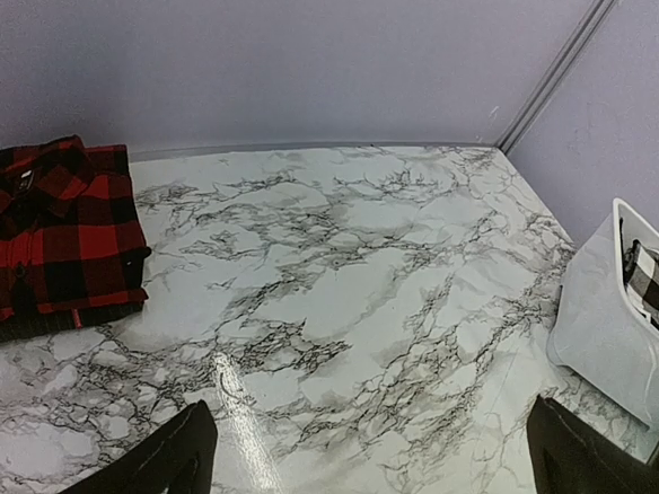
<question>Left or right: which lateral move takes the gripper toward the shirt @ [73, 250]?</question>
<answer>left</answer>
<question>To bring the collar over to the shirt @ [73, 250], does the robot need to move it down or up in the image?</question>
<answer>down</answer>
<question>For horizontal centring in the photo, must the collar travel left or right?</question>
<answer>right</answer>
